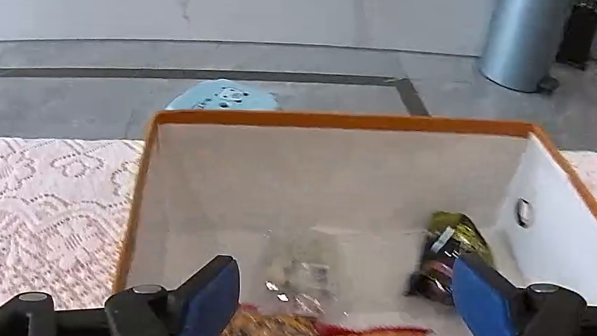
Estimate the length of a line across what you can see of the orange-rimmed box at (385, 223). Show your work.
True size ≈ 14.2 cm
Opposite edges: (382, 312), (389, 116)
Size in the image = √((389 - 382)² + (312 - 116)²) = 196 px
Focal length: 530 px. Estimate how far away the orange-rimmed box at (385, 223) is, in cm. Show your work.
Distance from the camera = focal length · true size / size in the image = 530 · 14.2 / 196 = 38.4 cm
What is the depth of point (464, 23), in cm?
169.8
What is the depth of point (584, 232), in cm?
32.9
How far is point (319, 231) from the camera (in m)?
0.418
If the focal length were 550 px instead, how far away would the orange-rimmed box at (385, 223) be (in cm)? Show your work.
Distance from the camera = focal length · true size / size in the image = 550 · 14.2 / 196 = 39.8 cm
